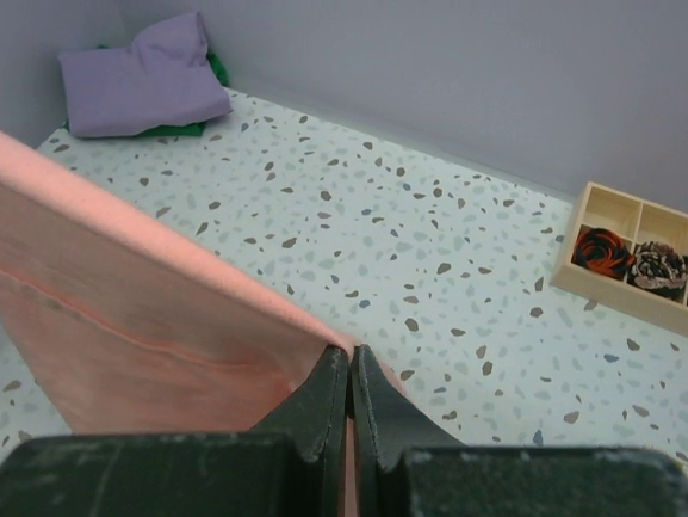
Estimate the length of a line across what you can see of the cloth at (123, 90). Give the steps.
Real size ≈ 24.2 cm
Edges: (68, 108), (207, 63)
Apparent size = √((207 − 68)² + (108 − 63)²) = 146 px
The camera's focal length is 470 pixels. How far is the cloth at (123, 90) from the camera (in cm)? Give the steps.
Distance from the camera = focal length × real size / apparent size = 470 × 24.2 / 146 = 77.9 cm
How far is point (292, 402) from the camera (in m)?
0.092
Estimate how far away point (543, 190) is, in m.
0.746
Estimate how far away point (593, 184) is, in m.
0.679
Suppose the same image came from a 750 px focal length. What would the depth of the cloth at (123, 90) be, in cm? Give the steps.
Distance from the camera = focal length × real size / apparent size = 750 × 24.2 / 146 = 124.3 cm
